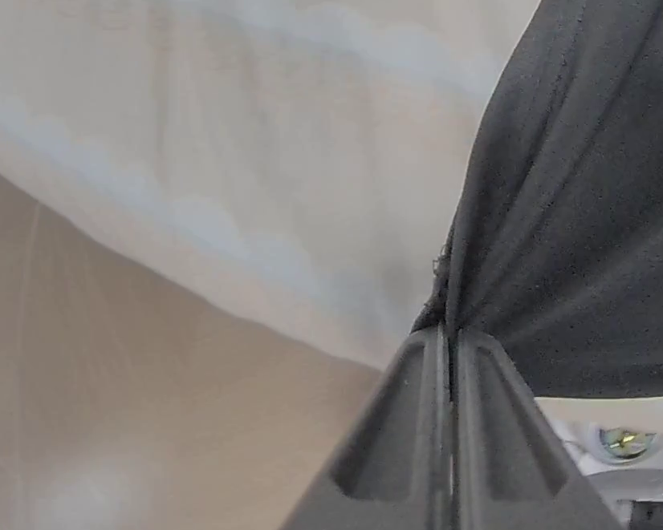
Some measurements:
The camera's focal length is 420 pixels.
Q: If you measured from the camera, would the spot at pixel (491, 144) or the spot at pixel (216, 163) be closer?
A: The spot at pixel (491, 144).
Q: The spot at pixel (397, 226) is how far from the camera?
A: 11.9 centimetres.
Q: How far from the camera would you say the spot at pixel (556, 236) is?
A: 10.4 centimetres.
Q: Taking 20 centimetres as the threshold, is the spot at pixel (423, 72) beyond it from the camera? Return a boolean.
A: False
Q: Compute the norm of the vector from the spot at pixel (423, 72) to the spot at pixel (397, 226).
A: 4.6 centimetres.
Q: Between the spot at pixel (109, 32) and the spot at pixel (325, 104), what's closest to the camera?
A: The spot at pixel (325, 104).
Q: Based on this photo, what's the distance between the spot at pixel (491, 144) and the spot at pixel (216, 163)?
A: 8.5 centimetres.
